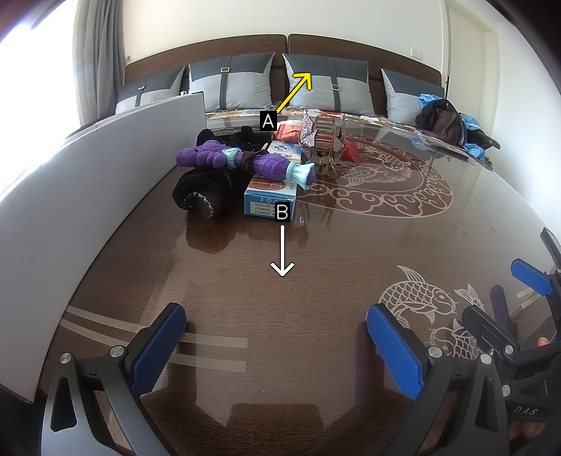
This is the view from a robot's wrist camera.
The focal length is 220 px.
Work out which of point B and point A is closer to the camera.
point B
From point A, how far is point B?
around 139.9 cm
